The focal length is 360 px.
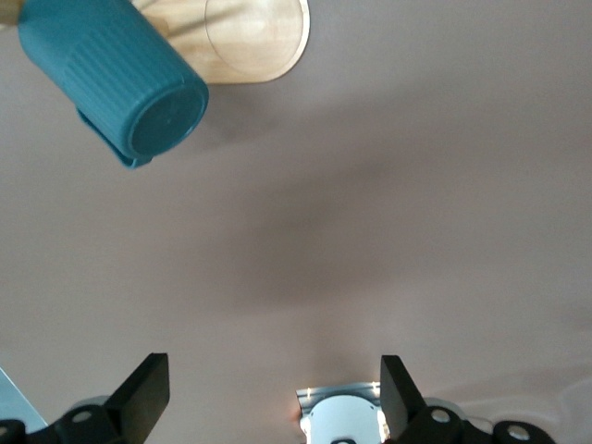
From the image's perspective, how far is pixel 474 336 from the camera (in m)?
0.649

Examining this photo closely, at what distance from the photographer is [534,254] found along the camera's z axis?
570 millimetres

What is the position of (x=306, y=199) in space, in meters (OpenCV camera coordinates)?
(0.012, -0.040, 0.544)

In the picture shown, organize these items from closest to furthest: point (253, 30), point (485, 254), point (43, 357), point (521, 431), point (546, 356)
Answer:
point (521, 431)
point (253, 30)
point (485, 254)
point (546, 356)
point (43, 357)

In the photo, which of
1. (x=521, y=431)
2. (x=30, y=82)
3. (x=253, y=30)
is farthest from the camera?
(x=30, y=82)

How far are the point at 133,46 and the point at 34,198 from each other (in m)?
0.455

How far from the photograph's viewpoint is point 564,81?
45.6 cm

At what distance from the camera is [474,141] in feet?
1.623

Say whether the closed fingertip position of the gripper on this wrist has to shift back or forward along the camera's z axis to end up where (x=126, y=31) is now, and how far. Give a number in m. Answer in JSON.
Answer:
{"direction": "forward", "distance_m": 0.071}

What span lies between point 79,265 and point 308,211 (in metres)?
0.410

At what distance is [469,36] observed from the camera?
0.438 meters

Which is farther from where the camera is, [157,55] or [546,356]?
[546,356]

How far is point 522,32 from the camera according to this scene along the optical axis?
0.434 meters

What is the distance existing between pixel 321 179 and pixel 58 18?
36.0cm

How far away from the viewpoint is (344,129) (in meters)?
0.495

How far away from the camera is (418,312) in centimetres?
63.0

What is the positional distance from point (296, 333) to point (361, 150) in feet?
1.168

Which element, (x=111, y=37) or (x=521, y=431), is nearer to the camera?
(x=521, y=431)

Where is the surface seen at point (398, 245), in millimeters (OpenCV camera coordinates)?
(159, 31, 573)

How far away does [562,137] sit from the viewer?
487mm

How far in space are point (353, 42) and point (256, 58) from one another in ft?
0.406

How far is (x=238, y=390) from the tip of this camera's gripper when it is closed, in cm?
64.9

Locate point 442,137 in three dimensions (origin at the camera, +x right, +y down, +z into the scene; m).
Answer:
(0.199, -0.123, 0.494)

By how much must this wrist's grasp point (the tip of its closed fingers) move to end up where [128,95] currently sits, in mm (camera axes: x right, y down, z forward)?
(-100, -146, 65)

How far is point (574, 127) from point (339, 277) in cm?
39.5

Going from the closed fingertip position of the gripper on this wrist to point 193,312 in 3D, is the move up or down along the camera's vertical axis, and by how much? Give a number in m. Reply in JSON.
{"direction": "down", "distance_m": 0.094}

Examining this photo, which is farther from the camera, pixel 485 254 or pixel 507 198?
pixel 485 254
